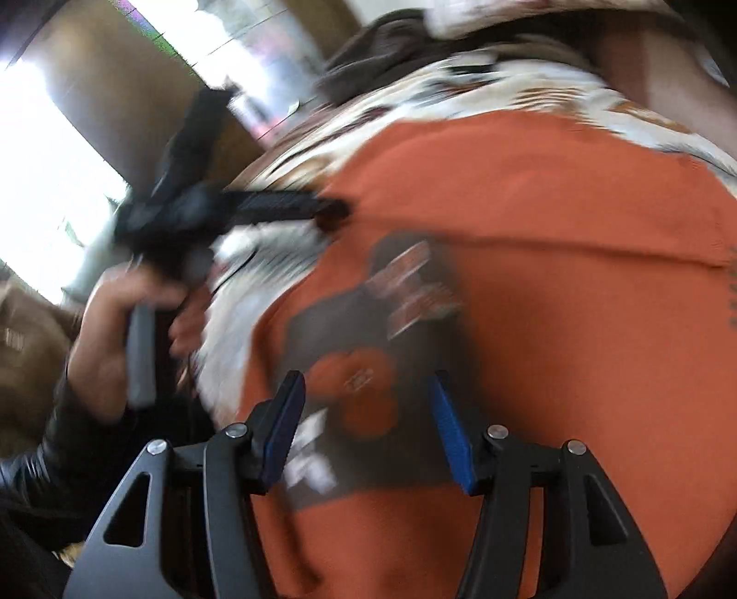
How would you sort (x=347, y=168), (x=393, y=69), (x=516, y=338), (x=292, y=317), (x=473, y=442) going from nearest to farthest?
1. (x=473, y=442)
2. (x=516, y=338)
3. (x=292, y=317)
4. (x=347, y=168)
5. (x=393, y=69)

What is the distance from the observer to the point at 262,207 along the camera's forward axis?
15.4cm

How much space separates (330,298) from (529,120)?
0.281m

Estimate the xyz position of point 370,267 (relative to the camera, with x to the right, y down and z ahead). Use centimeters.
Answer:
(0.3, -2.6, 21.1)

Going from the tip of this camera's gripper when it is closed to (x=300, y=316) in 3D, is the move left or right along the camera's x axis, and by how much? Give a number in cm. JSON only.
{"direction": "left", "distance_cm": 5.3}

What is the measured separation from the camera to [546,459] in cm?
6.4

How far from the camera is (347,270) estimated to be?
0.220m

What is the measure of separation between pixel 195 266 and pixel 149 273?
0.032m

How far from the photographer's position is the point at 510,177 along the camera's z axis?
0.631ft

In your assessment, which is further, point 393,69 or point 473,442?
point 393,69

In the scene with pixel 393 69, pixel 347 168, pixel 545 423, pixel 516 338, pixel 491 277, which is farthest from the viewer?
pixel 393 69

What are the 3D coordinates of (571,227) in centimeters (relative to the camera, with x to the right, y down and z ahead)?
(13.2, -4.8, 14.1)

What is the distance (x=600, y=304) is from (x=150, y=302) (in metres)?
0.267

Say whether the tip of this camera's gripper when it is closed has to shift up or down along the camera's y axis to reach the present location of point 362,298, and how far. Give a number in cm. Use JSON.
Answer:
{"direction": "up", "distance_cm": 3.9}

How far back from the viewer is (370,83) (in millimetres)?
463

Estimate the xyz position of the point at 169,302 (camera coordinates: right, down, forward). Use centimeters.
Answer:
(-12.2, 0.0, 14.6)

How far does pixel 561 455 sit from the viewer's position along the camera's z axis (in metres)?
0.063

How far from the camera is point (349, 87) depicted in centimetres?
47.3

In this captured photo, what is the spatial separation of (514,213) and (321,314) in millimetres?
160

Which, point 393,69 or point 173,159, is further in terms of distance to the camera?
point 393,69

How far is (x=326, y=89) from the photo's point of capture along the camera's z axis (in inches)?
19.17

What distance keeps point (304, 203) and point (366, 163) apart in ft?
0.437

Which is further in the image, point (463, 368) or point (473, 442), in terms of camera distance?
point (463, 368)

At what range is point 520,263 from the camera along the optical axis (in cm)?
15.6

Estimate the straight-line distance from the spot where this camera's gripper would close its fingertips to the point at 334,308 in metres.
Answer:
0.088

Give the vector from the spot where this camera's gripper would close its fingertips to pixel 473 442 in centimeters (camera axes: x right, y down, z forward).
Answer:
(3.1, 0.6, -5.6)

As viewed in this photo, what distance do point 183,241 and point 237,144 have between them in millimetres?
836
